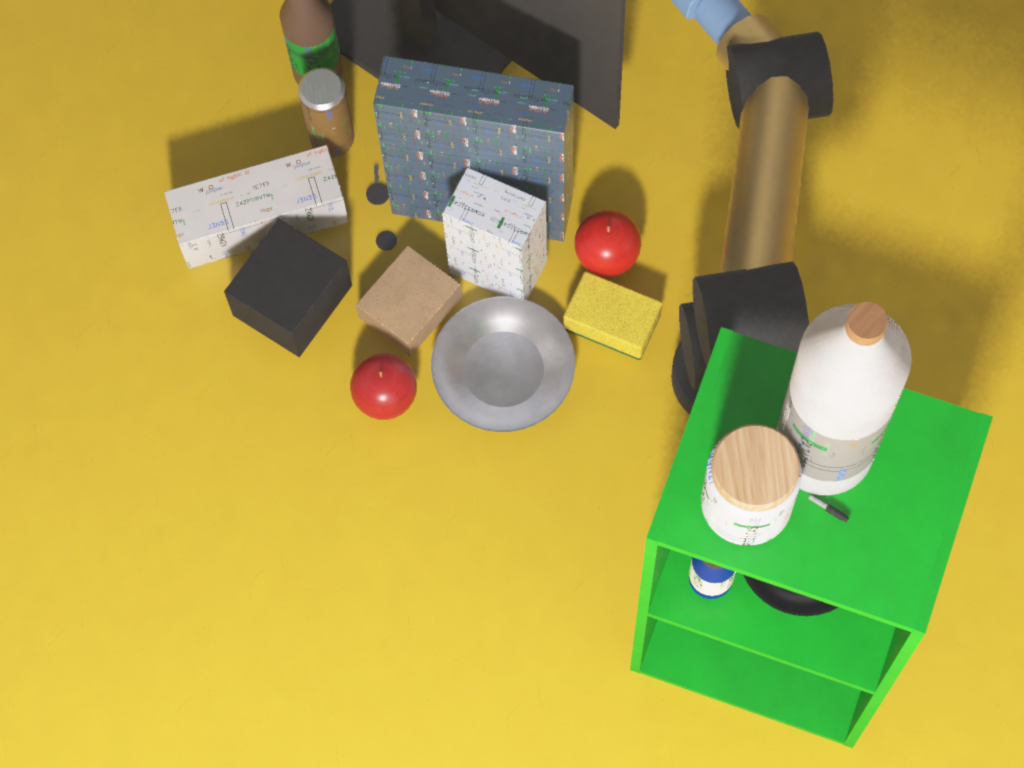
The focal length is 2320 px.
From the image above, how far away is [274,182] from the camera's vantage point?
2640 millimetres

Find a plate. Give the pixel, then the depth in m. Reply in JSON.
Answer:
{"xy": [503, 364], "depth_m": 2.632}

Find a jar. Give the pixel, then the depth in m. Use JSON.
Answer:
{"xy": [751, 484], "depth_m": 1.915}

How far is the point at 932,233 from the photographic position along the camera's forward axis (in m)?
2.679

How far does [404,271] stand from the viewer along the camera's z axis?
103.62 inches

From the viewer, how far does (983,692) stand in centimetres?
249.9

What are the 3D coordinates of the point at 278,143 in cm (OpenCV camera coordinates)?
(-27.5, -28.4, 273.5)

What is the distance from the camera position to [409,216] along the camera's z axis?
269.8 cm

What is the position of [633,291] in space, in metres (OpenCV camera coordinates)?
(0.137, -0.105, 2.620)

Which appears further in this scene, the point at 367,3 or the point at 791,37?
the point at 367,3

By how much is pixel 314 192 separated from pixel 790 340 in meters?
0.622

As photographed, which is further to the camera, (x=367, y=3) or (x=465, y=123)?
(x=367, y=3)

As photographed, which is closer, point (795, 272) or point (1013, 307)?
point (795, 272)

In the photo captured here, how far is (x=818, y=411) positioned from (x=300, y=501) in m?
0.894

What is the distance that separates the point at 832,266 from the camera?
105.03 inches

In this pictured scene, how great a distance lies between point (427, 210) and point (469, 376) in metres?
0.202

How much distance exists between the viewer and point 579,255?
263.3 centimetres

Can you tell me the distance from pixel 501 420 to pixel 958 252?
22.23 inches

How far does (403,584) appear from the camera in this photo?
8.376ft
